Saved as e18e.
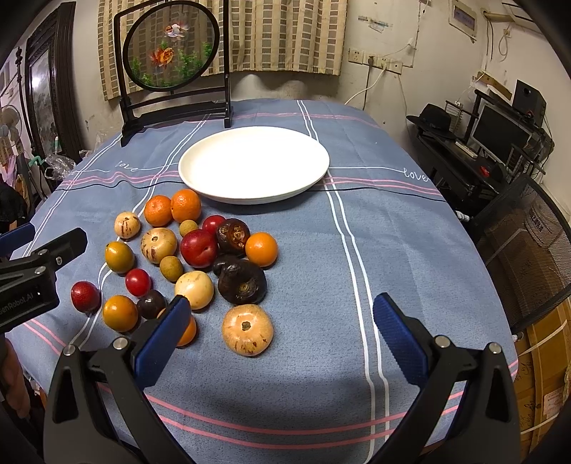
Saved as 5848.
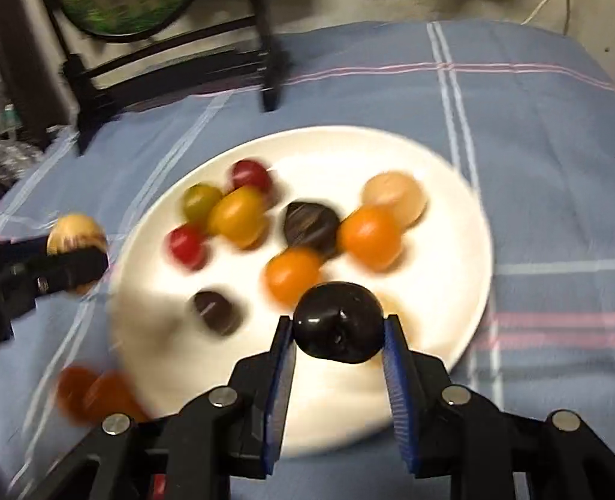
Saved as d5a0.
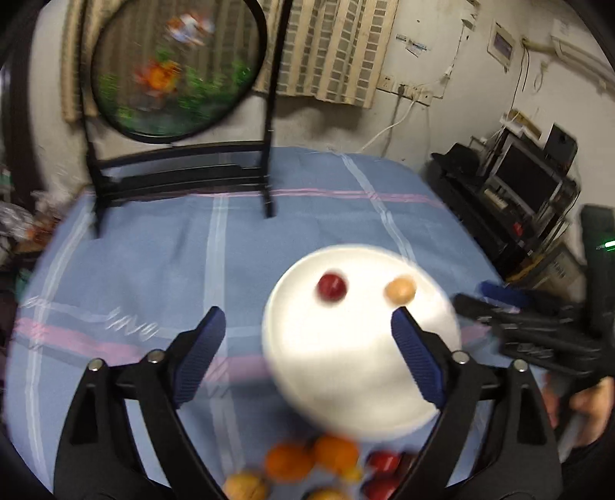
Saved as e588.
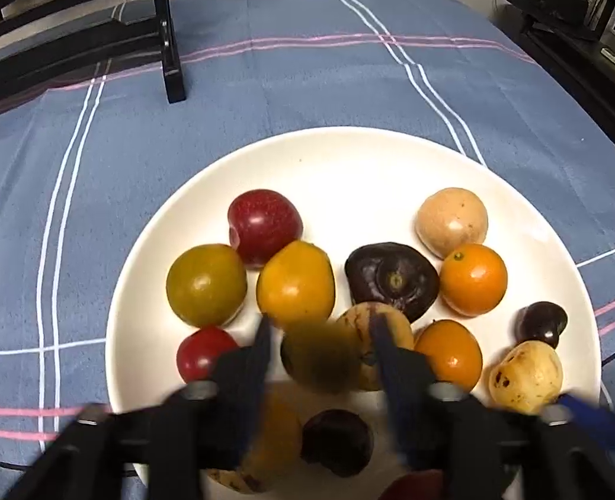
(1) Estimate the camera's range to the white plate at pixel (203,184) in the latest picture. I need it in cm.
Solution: About 19.2 centimeters from the camera.
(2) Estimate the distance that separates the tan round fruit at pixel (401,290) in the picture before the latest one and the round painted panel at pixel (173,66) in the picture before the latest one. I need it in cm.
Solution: Roughly 46.8 centimeters.
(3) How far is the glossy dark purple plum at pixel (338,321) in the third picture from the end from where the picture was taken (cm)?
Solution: Roughly 11.6 centimeters.
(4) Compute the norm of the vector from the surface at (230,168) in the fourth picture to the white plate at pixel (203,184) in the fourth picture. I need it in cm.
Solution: Around 1.9 centimeters.
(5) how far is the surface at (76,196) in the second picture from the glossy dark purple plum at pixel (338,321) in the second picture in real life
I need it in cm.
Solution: Around 43.5 centimeters.
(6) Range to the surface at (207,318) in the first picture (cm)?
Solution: About 19.2 centimeters.
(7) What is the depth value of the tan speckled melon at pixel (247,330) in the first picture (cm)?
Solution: Depth: 16.4 centimeters.
